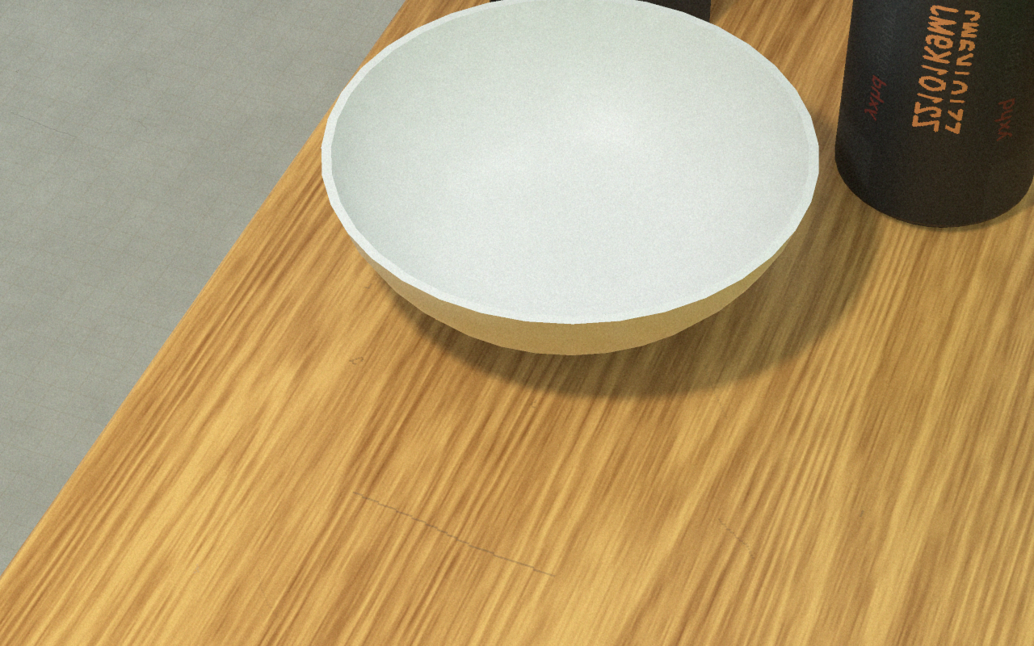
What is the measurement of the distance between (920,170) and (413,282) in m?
0.174

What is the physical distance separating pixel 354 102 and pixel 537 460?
132 millimetres

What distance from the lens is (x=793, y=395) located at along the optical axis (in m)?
0.657

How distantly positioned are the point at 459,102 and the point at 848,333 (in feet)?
0.493

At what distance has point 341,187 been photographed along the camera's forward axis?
66.4cm

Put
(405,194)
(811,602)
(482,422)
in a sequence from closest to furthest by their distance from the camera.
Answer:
(811,602), (482,422), (405,194)

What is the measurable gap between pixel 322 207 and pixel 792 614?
219mm

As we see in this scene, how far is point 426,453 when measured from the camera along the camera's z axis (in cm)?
64.3

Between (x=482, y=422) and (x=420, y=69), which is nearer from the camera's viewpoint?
(x=482, y=422)

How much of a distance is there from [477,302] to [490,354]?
0.019 metres

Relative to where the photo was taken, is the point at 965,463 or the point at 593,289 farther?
the point at 593,289

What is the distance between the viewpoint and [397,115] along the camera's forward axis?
70.3 centimetres

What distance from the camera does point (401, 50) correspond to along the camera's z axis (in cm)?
70.0

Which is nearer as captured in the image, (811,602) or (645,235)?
(811,602)

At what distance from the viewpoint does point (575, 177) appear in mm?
720

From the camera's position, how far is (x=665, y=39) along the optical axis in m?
0.714

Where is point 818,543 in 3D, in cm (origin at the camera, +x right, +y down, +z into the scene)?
(8.6, 6.3, 61.7)

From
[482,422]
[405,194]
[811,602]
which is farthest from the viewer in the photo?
[405,194]

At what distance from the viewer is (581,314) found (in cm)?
67.6

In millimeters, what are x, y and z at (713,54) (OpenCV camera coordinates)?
(64, -87, 706)

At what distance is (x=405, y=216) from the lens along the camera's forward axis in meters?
0.694

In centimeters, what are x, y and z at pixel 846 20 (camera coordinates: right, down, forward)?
(11.9, -10.9, 78.4)

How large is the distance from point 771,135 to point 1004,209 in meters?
0.083
